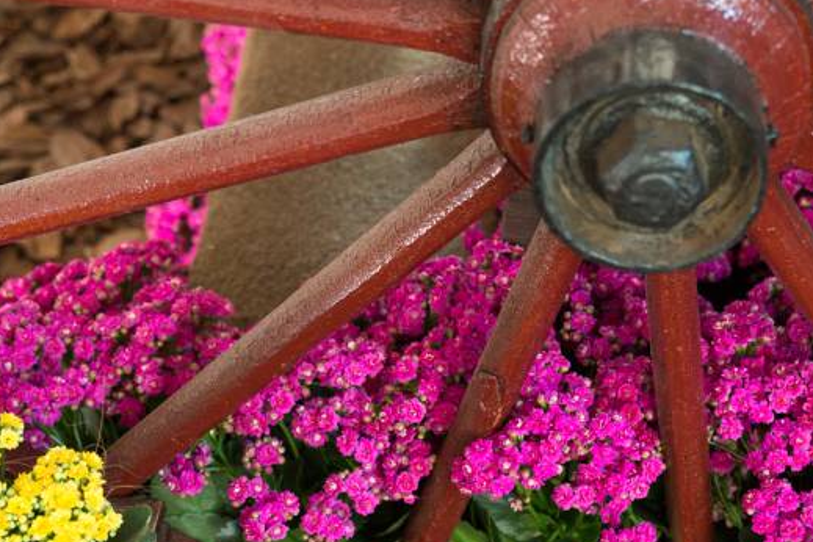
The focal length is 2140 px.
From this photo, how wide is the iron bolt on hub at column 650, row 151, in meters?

Around 0.131 m

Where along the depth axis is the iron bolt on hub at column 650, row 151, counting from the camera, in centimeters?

Around 115.2 cm

